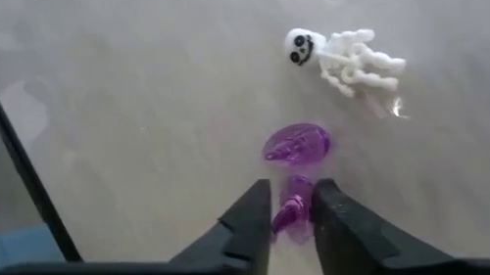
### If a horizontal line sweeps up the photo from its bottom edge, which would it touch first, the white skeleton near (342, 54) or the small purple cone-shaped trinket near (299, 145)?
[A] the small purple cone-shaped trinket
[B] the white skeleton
A

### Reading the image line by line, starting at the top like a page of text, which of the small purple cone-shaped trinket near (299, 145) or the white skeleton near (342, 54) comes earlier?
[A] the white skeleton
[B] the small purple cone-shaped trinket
A

